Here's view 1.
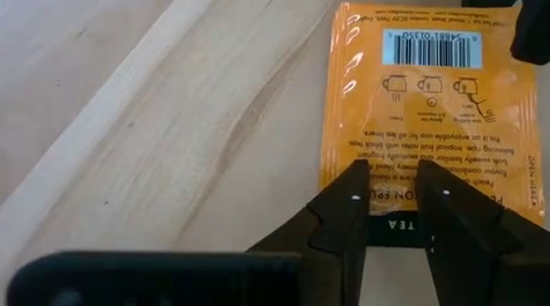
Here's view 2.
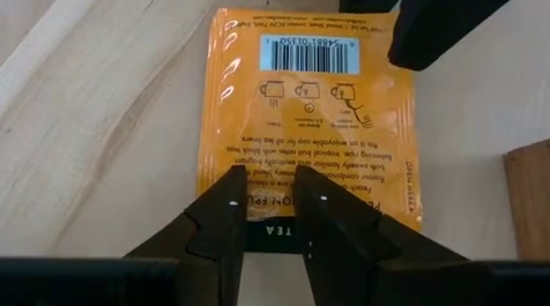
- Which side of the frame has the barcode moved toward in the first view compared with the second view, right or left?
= right
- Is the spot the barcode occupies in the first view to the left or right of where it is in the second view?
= right
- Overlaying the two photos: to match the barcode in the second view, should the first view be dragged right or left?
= left
